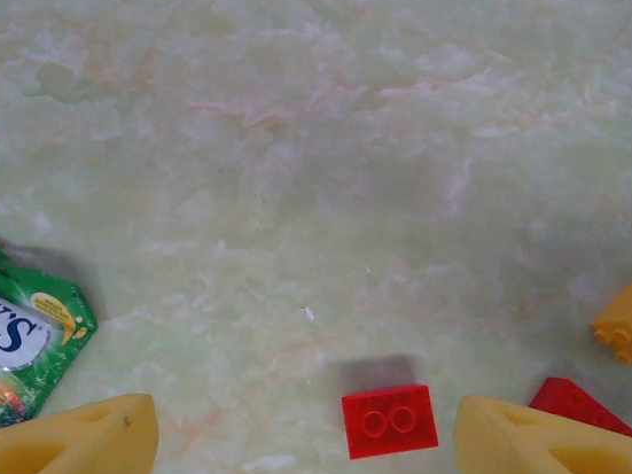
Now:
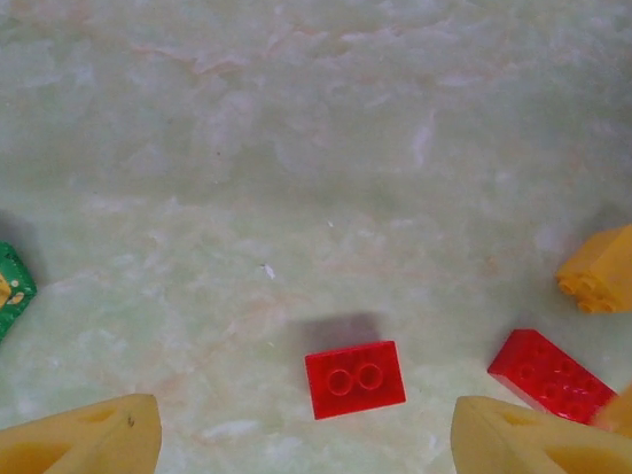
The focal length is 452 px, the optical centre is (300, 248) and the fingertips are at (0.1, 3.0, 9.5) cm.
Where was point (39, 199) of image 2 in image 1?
[102, 241]
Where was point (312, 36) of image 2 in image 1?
[352, 90]
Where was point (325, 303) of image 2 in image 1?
[361, 345]
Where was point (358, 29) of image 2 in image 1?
[396, 83]
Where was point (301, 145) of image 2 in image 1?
[340, 193]
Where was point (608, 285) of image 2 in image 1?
out of view
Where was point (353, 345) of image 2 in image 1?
[388, 387]
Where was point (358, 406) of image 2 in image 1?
[392, 448]
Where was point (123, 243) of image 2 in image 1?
[175, 284]
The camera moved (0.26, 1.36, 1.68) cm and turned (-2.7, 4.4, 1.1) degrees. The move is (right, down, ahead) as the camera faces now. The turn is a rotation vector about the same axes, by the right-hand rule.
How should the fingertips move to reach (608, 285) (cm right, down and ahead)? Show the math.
Same point in image 1: out of view, so can't triangulate
Depth ≈ 24.1 cm
Right of the camera ≈ 16.6 cm
Down from the camera ≈ 2.0 cm
From the fingertips = (right, down, depth) − fingertips = (16.6, 2.0, 24.1) − (0.1, 3.0, 9.5) = (16.5, -1.0, 14.6) cm
Between the fingers? no
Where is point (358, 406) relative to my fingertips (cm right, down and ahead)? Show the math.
Same point in image 1: (392, 448)
Lens distortion: small, but the parallax is too slight for a reliable depth
Depth ≈ 22.9 cm
Right of the camera = (x − centre x) × depth ÷ focal length = (358 − 300) × 22.9 ÷ 452 = 2.9 cm
Down from the camera = (y − centre y) × depth ÷ focal length = (406 − 248) × 22.9 ÷ 452 = 8.0 cm
From the fingertips = (right, down, depth) − fingertips = (2.9, 8.0, 22.9) − (0.1, 3.0, 9.5) = (2.8, 5.0, 13.4) cm
Between the fingers? no
